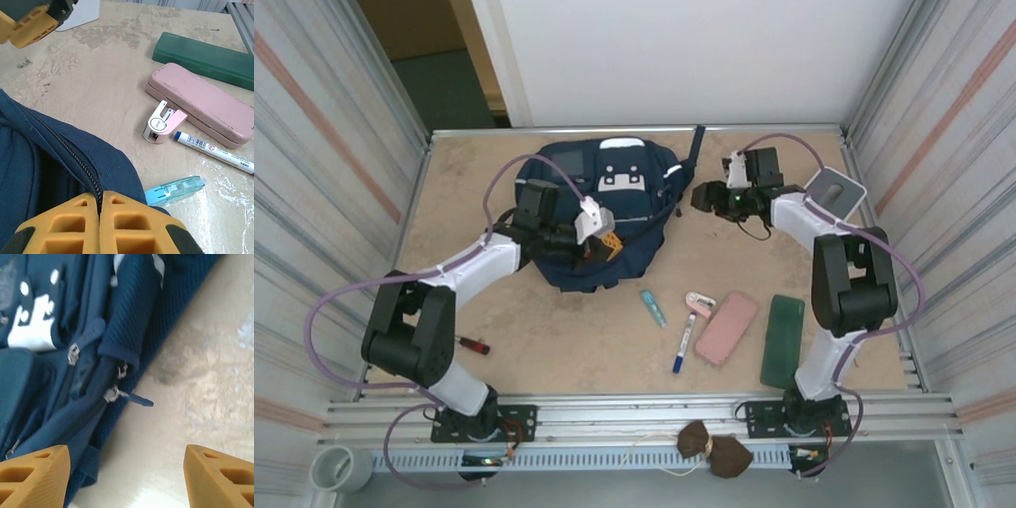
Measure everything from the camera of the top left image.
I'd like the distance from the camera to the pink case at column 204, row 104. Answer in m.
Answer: Looking through the camera, the pink case at column 204, row 104 is about 0.293 m away.
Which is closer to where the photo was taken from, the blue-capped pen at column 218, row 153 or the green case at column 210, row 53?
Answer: Out of the blue-capped pen at column 218, row 153 and the green case at column 210, row 53, closest to the camera is the blue-capped pen.
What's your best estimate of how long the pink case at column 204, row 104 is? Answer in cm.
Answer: The longest visible dimension of the pink case at column 204, row 104 is 16.1 cm.
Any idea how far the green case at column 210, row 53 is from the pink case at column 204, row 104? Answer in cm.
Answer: A string stretched from the green case at column 210, row 53 to the pink case at column 204, row 104 would measure 14.9 cm.
